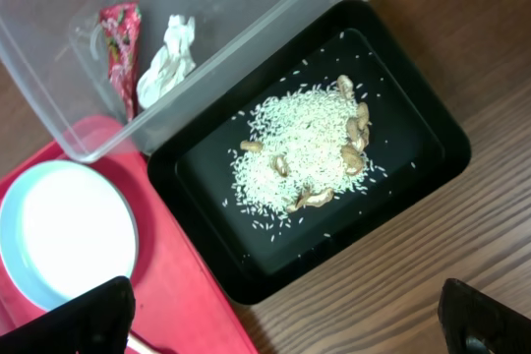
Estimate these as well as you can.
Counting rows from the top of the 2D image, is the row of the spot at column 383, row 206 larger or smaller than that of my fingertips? Smaller.
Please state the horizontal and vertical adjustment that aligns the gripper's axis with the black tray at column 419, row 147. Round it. Right 13 centimeters / down 3 centimeters.
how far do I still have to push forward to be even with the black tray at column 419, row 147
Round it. Approx. 23 centimeters.
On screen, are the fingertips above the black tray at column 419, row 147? No.
